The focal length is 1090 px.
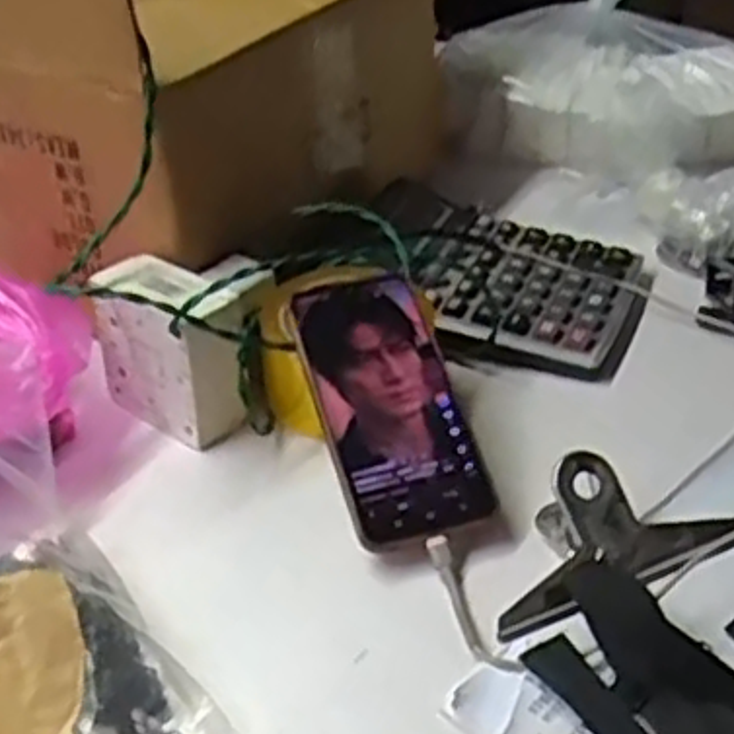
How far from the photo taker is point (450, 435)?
579 millimetres

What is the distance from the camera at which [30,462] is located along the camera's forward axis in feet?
1.841

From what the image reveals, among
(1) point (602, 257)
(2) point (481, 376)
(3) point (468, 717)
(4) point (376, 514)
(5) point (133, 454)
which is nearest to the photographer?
(3) point (468, 717)

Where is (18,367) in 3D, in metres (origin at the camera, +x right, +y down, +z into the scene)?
(-0.187, 0.000, 0.590)

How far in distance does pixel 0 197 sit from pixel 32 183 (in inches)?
1.36

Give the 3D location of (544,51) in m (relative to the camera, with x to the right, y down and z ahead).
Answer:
(0.160, -0.284, 0.991)

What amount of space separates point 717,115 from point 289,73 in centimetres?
38.3

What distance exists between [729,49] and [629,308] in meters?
0.339

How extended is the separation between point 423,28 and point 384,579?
51.2cm

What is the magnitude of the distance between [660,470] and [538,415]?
85 millimetres

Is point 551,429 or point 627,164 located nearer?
point 551,429

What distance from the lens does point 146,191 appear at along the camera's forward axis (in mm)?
642

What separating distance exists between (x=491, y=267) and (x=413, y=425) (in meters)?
0.214

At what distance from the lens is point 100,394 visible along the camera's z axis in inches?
26.95

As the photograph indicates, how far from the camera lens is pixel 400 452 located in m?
0.573

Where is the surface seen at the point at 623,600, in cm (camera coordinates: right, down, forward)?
(11.9, 10.8, 49.9)

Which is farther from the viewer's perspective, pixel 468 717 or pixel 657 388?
pixel 657 388

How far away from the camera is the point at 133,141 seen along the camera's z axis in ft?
2.069

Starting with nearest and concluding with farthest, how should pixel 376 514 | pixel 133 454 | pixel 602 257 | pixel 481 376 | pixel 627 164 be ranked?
pixel 376 514, pixel 133 454, pixel 481 376, pixel 602 257, pixel 627 164

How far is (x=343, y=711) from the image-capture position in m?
0.477

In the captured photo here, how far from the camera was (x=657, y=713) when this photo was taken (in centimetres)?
45.9

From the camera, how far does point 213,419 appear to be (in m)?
0.624

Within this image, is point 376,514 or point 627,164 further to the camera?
point 627,164
